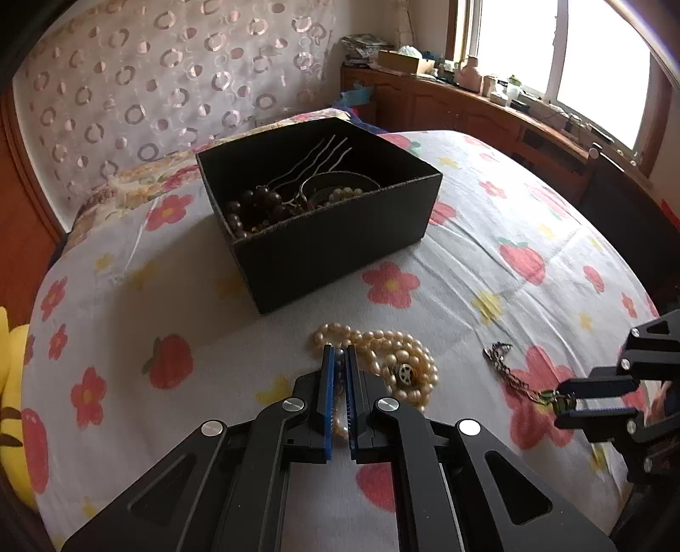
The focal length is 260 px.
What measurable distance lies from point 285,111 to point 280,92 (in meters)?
0.172

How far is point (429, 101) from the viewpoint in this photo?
1.183 meters

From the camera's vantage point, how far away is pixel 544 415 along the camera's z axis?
103mm

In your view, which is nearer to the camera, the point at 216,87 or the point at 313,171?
the point at 313,171

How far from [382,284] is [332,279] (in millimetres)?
31

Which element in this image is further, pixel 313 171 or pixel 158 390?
pixel 313 171

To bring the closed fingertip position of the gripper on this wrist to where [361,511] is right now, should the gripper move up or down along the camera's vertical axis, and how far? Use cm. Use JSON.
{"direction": "down", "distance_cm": 6.3}

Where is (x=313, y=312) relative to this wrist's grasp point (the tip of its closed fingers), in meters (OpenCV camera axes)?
(-0.014, -0.022, 0.016)

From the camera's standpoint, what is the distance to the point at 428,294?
0.506ft

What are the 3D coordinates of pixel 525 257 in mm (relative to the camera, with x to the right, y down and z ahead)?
(157, -27, 178)

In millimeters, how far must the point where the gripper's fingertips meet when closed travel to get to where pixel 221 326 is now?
70

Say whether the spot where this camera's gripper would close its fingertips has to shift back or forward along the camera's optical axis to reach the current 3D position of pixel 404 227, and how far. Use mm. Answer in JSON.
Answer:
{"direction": "forward", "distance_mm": 27}

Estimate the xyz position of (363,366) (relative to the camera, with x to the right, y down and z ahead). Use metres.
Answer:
(0.012, 0.039, 0.126)

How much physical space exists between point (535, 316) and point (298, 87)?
212.3 cm

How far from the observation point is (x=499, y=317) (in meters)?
0.144

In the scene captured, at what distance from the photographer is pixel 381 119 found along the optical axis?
156.2 cm

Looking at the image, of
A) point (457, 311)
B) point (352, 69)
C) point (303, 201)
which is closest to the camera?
point (457, 311)

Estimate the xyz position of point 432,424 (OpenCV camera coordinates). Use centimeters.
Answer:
(3.0, 4.4, 7.3)

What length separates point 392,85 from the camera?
4.309ft

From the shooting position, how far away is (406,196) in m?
0.136

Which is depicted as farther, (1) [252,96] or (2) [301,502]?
(1) [252,96]

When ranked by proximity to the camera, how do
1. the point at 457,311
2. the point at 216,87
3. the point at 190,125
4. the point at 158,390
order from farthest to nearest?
1. the point at 190,125
2. the point at 216,87
3. the point at 457,311
4. the point at 158,390

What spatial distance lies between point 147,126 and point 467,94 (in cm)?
198.4

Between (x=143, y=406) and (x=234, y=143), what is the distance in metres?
0.193

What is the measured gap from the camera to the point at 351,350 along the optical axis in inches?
4.57

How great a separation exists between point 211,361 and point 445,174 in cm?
28.0

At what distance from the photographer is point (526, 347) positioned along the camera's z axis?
0.130 m
